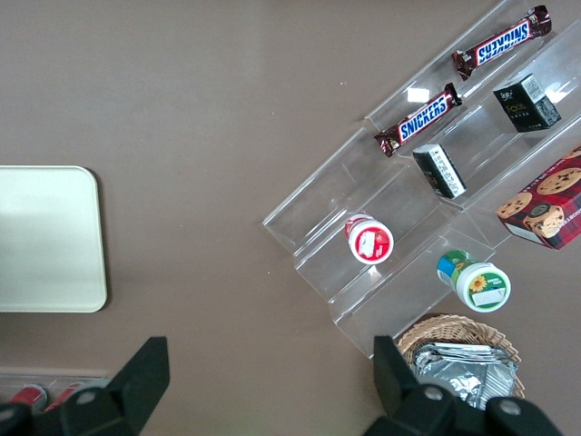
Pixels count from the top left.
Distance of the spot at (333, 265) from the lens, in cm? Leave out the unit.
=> 58.6
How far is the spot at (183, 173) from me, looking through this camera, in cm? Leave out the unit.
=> 59.4
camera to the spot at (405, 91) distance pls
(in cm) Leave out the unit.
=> 56.6
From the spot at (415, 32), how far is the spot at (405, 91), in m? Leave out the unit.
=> 0.088
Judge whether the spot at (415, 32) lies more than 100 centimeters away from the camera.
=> No.
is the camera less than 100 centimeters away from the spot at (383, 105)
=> Yes.
